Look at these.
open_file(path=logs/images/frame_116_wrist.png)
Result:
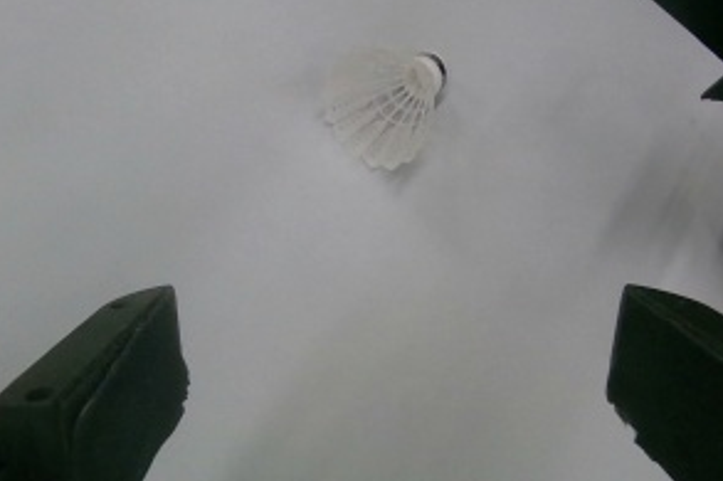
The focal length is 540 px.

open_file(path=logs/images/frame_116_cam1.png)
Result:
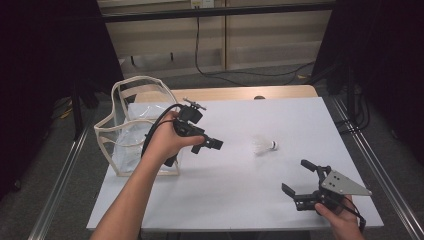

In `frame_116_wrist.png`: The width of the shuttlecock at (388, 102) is 6.5 cm.
